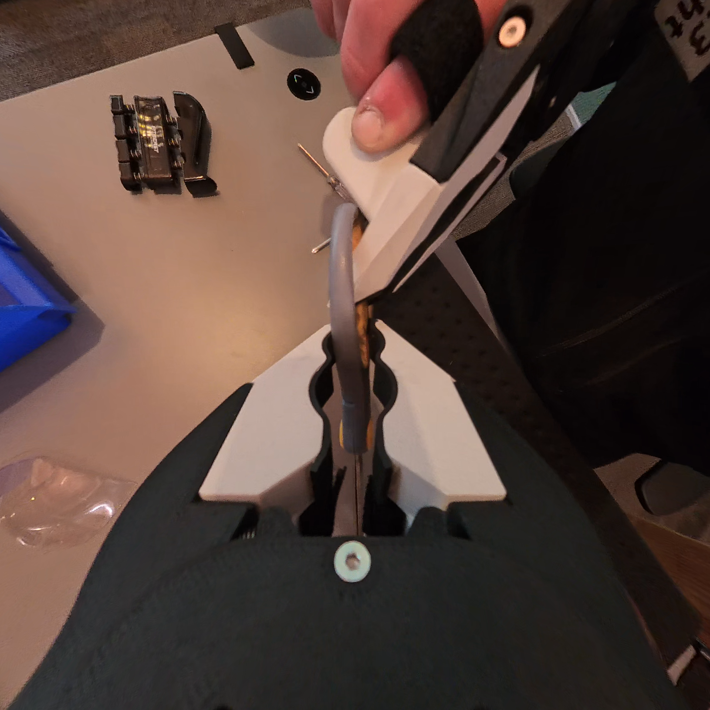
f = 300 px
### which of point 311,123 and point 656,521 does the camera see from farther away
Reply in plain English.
Probably point 656,521.

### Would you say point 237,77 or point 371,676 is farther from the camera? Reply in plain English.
Point 237,77, it's more distant.

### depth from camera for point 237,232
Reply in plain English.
About 0.296 meters from the camera.

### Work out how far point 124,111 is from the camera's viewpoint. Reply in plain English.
Maybe 0.263 meters.

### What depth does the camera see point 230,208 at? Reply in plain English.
Its depth is about 0.296 meters.

